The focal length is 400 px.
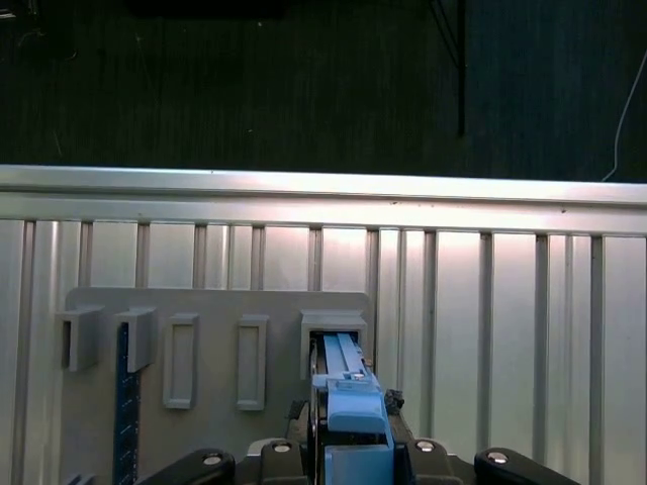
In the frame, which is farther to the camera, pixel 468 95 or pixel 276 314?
pixel 468 95

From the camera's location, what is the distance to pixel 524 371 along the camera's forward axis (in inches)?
10.87

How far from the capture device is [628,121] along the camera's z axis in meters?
1.110

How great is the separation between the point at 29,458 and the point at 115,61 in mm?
1120

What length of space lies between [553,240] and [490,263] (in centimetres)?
4.7

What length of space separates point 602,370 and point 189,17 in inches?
48.43

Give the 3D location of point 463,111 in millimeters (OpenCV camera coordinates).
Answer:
(385, -373, 1095)

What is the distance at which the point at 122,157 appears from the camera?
1.088m

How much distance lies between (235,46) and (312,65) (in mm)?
221

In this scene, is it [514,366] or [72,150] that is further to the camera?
[72,150]

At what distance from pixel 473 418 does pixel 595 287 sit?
0.417ft

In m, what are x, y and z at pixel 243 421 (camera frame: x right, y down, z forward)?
(-0.053, 0.114, 0.260)

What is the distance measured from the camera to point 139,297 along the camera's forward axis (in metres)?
0.264

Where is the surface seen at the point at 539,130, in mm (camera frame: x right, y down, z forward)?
(598, -322, 1099)

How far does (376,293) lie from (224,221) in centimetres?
11.5

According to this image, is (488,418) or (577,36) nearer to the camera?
(488,418)

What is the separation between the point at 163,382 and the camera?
0.260m

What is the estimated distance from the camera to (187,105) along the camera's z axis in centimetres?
109.3

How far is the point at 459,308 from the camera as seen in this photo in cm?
27.7

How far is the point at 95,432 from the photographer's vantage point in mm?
260

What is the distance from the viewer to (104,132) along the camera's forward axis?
3.573 feet
